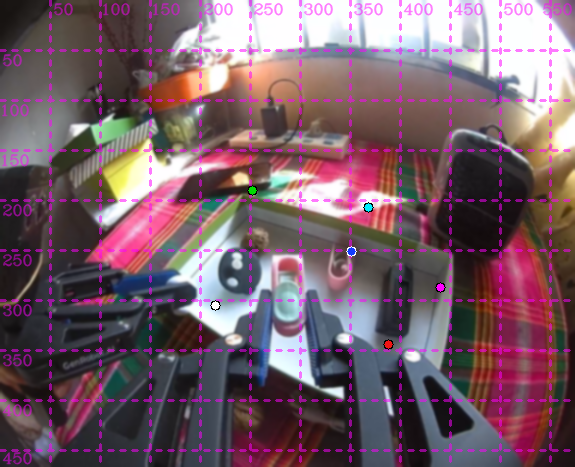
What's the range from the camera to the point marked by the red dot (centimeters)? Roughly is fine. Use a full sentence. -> From the lens, the point marked by the red dot is about 15 cm away.
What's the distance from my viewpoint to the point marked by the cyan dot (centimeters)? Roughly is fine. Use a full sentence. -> The estimated depth of the point marked by the cyan dot from the camera is 27 cm.
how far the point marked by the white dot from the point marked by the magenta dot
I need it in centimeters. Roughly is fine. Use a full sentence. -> Taking depth into account, the point marked by the white dot and the point marked by the magenta dot are 21 cm apart.
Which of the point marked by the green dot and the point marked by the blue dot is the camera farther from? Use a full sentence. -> Of the two, the point marked by the green dot and the point marked by the blue dot, the farther is the point marked by the green dot.
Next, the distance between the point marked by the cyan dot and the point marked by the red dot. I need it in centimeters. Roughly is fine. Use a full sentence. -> Measured point to point, the point marked by the cyan dot and the point marked by the red dot are 18 cm apart.
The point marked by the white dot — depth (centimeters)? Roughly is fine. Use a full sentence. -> From the viewpoint of this photo, the point marked by the white dot is 20 cm away.
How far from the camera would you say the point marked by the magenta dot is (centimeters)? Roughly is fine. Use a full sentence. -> From the lens, the point marked by the magenta dot is about 17 cm away.
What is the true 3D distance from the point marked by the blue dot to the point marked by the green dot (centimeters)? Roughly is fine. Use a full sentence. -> Between the point marked by the blue dot and the point marked by the green dot, the distance is 18 cm.
